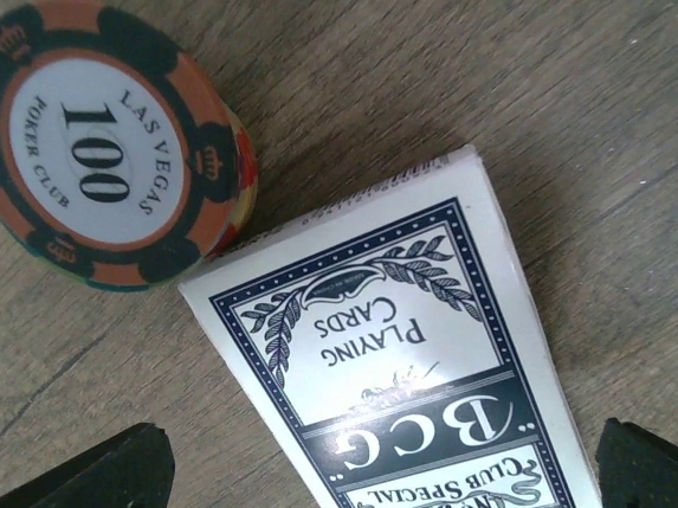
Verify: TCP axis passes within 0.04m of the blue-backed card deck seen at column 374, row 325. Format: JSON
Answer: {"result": true}
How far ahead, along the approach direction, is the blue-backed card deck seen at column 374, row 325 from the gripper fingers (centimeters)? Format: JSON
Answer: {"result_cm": 0.9}
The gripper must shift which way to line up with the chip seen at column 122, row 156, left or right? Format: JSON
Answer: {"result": "left"}
